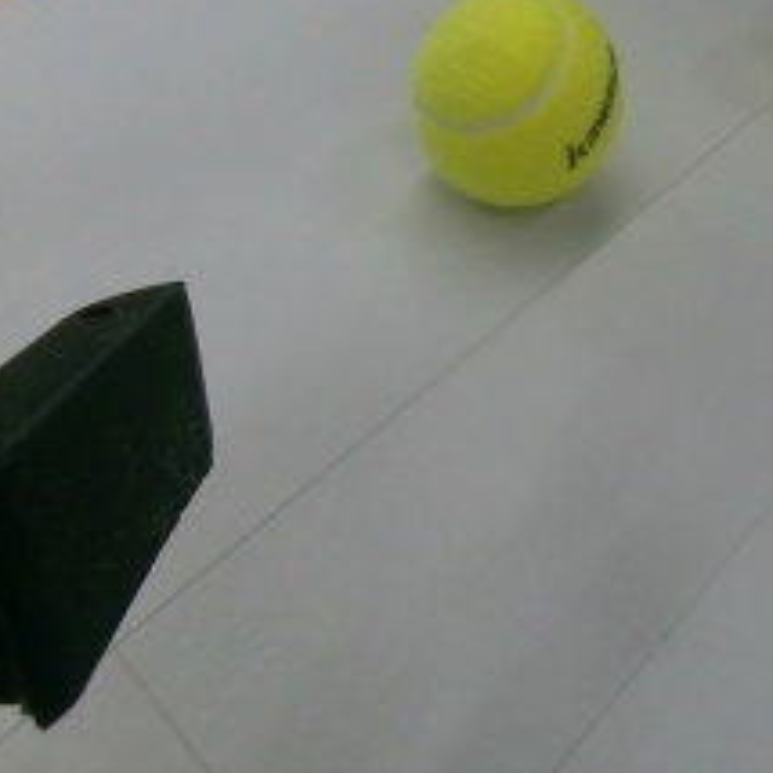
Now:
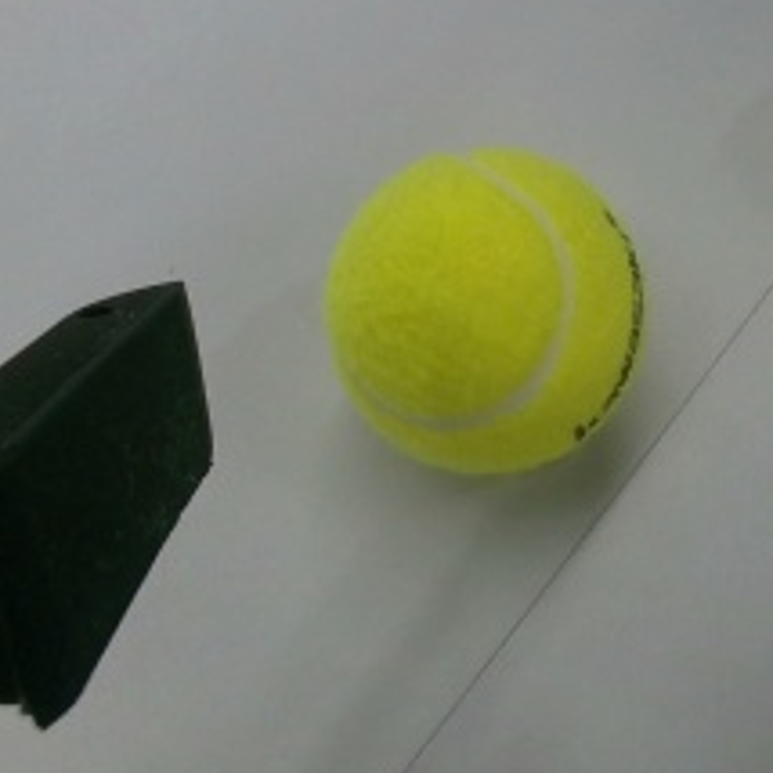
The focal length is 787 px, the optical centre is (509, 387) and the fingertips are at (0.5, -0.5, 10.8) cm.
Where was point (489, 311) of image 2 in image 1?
[517, 43]
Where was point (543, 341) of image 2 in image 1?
[549, 66]
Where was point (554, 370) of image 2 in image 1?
[555, 89]
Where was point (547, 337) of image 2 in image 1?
[551, 65]
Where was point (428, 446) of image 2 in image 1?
[469, 160]
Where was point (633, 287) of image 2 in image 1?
[610, 63]
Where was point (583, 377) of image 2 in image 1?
[575, 100]
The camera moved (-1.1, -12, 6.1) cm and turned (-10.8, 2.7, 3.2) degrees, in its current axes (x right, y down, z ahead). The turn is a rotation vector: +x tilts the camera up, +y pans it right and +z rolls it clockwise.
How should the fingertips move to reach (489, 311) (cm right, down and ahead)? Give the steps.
Same point in image 1: (517, 43)
Lens distortion: small
With the camera's turn undone = (517, 43) rotated by (10.8, -2.7, -3.2) degrees = (453, -151)
Disparity in y = -151 − 311 = -462 px
Pixels from centre = -151 − 387 = -538 px
Depth = (focal length × move down − pixels from centre × move ahead) / disparity = (787 × (-12) − (-538) × 6.1) / (-462) = (-9444 − (-3281.8)) / (-462) = -6162.2 / (-462) = 13.3 cm
Right of the camera = (x − centre x) × depth / focal length = (489 − 509) × 13.3 / 787 = -0.3 cm
Down from the camera = (y − centre y) × depth / focal length = (311 − 387) × 13.3 / 787 = -1.3 cm
Offset = (right, down, depth) − fingertips = (-0.3, -1.3, 13.3) − (0.5, -0.5, 10.8) = (-0.8, -0.8, 2.5) cm
Would the fingertips close on that exact spot? no
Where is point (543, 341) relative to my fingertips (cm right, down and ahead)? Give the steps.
Same point in image 1: (549, 66)
Lens distortion: small
With the camera's turn undone = (549, 66) rotated by (10.8, -2.7, -3.2) degrees = (490, -124)
Disparity in y = -124 − 341 = -465 px
Pixels from centre = -124 − 387 = -511 px
Depth = (focal length × move down − pixels from centre × move ahead) / disparity = (787 × (-12) − (-511) × 6.1) / (-465) = (-9444 − (-3117.1)) / (-465) = -6326.9 / (-465) = 13.6 cm
Right of the camera = (x − centre x) × depth / focal length = (543 − 509) × 13.6 / 787 = 0.6 cm
Down from the camera = (y − centre y) × depth / focal length = (341 − 387) × 13.6 / 787 = -0.8 cm
Offset = (right, down, depth) − fingertips = (0.6, -0.8, 13.6) − (0.5, -0.5, 10.8) = (0.1, -0.3, 2.8) cm
Would the fingertips close on that exact spot? no
